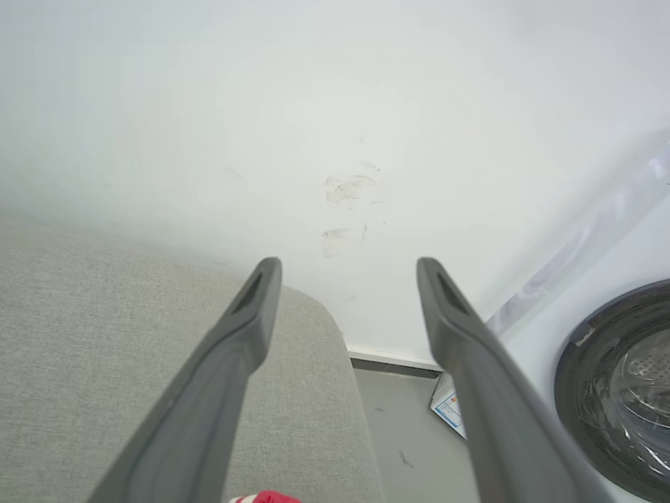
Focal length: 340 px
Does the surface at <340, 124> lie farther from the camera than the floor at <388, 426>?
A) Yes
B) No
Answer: B) No
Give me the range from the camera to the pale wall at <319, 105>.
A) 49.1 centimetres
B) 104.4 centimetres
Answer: A) 49.1 centimetres
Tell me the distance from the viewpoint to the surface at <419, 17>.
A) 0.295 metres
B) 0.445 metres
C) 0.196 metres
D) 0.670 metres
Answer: B) 0.445 metres
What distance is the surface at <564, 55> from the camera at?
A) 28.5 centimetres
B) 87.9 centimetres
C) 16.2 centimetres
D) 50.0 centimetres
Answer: D) 50.0 centimetres
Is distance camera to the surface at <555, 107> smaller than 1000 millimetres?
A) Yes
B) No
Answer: A) Yes
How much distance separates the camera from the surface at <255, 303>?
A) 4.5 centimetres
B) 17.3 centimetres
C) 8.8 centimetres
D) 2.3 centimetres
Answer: C) 8.8 centimetres
